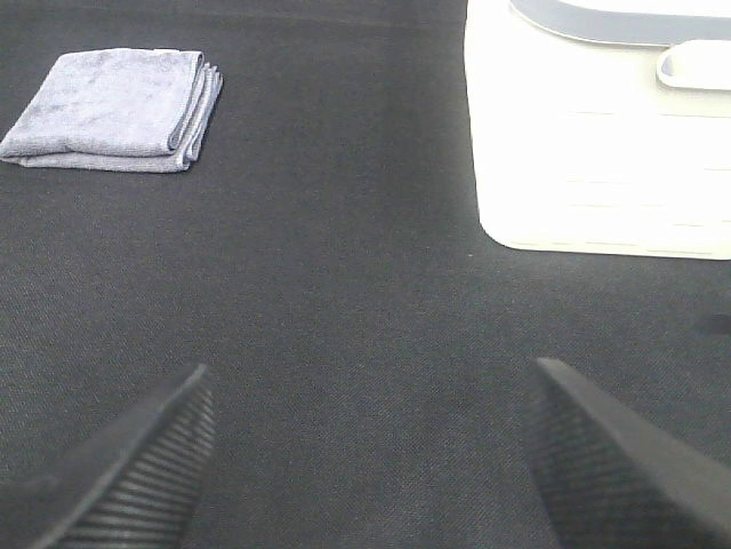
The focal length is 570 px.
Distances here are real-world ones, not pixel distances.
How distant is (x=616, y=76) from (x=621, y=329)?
7.35 inches

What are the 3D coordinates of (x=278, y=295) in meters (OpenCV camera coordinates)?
(-0.067, 0.031, 0.433)

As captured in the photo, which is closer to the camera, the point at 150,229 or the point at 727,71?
the point at 727,71

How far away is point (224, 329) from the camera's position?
0.414 meters

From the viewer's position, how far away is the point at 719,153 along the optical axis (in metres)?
0.360

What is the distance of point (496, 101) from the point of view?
1.223ft

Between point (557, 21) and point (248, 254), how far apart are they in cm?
27.8

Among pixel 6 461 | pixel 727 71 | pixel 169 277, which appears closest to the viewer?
pixel 727 71

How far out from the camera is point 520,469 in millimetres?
353

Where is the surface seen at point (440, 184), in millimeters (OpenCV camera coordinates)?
(67, -63, 511)

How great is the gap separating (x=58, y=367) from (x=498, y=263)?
1.078 ft

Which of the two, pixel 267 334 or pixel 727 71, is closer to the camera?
pixel 727 71

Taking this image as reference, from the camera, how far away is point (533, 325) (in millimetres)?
419

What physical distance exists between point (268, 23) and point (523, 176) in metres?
0.418

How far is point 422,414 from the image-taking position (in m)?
0.375

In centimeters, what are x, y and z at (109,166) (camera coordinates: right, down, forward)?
(-22.9, -7.9, 51.3)

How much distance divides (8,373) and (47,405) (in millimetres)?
41

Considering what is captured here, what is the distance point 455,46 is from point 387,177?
0.759ft

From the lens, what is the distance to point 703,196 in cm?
39.4

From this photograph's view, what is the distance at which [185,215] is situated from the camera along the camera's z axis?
48.5 cm

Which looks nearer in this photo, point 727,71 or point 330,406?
point 727,71

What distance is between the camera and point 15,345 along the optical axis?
0.405 m

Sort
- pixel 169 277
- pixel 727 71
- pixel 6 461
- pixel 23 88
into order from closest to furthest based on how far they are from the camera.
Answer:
pixel 727 71, pixel 6 461, pixel 169 277, pixel 23 88
